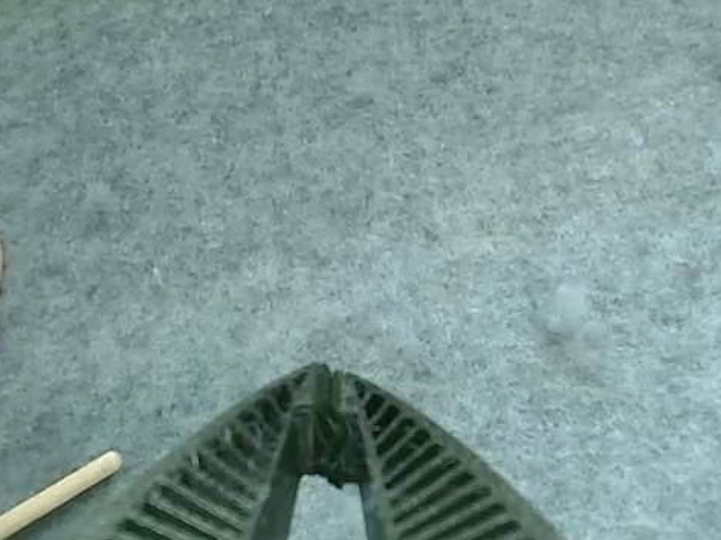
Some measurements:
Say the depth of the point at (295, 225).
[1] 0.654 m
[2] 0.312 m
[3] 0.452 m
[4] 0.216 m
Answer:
[4] 0.216 m
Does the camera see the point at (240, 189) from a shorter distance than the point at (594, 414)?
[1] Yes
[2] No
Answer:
[2] No
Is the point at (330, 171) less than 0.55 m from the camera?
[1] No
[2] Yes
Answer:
[2] Yes
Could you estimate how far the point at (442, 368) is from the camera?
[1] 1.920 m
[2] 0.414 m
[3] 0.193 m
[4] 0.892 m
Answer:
[3] 0.193 m
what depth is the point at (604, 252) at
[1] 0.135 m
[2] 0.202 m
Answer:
[2] 0.202 m
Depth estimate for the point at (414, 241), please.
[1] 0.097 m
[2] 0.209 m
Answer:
[2] 0.209 m
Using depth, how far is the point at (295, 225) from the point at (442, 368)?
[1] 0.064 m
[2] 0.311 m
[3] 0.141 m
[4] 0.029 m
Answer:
[1] 0.064 m
